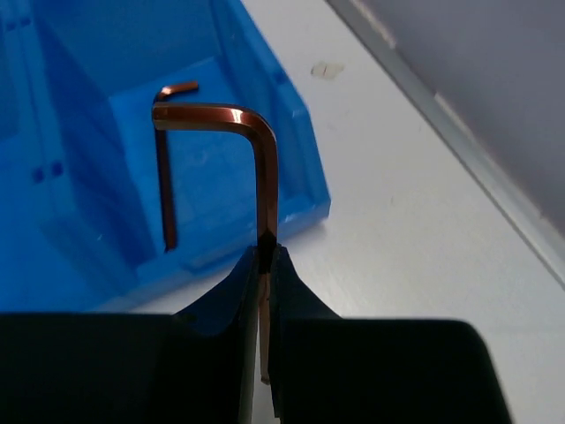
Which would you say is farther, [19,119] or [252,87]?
[252,87]

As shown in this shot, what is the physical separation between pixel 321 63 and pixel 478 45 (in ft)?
0.470

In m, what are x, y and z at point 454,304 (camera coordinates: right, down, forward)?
(0.132, 0.067, 0.264)

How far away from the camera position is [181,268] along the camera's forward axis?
0.229 metres

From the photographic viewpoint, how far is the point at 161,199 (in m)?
0.302

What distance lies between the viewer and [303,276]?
0.909 feet

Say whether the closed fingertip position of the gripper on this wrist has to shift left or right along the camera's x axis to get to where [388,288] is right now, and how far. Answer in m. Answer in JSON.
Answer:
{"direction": "right", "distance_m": 0.090}

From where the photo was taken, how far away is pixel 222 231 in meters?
0.232

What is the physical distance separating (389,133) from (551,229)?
0.157m

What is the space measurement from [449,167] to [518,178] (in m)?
0.064

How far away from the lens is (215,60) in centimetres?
35.6

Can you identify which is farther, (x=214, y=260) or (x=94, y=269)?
(x=214, y=260)

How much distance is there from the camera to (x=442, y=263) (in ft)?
0.908

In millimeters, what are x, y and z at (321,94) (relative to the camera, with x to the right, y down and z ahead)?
(39, -122, 343)

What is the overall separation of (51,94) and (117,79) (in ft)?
0.432

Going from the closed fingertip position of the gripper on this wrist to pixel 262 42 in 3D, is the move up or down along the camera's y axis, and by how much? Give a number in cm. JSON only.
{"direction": "up", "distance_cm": 12.9}

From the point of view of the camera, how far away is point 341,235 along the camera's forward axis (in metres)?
0.289

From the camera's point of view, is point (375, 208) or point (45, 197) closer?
point (45, 197)

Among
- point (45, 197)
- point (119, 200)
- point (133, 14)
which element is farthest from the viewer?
point (133, 14)

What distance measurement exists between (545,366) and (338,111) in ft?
0.864

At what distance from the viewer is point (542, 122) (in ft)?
0.890

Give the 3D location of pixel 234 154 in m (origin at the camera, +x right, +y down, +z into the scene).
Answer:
(-0.044, -0.058, 0.317)

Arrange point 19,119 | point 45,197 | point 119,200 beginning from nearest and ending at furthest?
point 45,197
point 19,119
point 119,200

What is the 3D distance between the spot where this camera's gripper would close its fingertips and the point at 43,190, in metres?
0.137

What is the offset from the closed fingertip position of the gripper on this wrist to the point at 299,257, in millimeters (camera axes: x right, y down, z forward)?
(20, 16, 134)

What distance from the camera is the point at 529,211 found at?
0.960 ft

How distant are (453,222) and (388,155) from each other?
0.266 ft
